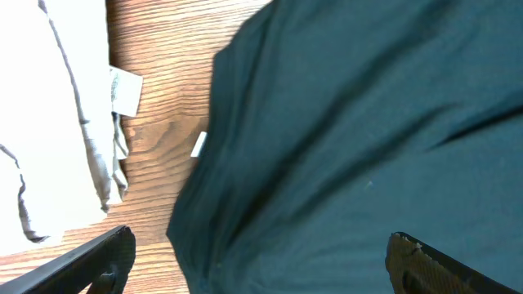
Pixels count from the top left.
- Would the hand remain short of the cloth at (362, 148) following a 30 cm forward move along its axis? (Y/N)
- N
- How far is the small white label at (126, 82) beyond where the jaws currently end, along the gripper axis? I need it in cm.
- 16.4 cm
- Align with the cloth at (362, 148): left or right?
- Right
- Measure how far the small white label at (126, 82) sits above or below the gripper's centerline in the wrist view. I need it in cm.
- Up: 2.2 cm
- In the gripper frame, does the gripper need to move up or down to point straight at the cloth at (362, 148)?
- Down
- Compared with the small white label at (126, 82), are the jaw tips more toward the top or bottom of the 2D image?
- Bottom
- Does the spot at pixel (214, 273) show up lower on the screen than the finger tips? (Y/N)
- Y
